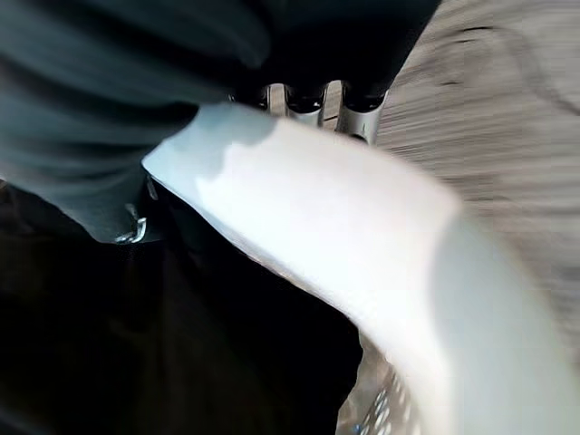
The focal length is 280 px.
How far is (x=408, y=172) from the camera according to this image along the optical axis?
60 mm

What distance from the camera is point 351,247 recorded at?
0.197 ft

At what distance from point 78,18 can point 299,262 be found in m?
0.054

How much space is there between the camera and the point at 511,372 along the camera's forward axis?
4.7 centimetres

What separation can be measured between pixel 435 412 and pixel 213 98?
79 mm

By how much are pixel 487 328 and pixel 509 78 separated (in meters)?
0.753

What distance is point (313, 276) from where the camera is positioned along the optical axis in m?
0.065

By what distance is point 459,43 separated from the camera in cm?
66.1

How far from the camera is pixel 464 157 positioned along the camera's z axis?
0.588 meters

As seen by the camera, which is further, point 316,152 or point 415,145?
point 415,145

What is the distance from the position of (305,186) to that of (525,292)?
0.046 metres

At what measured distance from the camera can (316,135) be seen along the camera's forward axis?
0.062 metres

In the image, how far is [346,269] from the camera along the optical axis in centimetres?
6.1

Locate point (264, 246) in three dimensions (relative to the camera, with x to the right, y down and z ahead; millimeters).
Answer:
(-3, 4, 68)

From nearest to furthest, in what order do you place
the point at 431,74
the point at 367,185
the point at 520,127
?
the point at 367,185 < the point at 520,127 < the point at 431,74

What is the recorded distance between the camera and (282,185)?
62 millimetres

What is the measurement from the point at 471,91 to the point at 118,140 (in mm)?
765

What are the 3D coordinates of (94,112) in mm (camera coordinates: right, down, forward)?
(-33, -22, 52)

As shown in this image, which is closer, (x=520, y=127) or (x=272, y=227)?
(x=272, y=227)

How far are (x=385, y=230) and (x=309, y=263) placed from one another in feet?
0.057

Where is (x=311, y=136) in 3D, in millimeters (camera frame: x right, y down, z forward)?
(8, -21, 62)

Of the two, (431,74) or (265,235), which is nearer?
(265,235)

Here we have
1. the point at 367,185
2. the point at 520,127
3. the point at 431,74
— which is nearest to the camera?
the point at 367,185
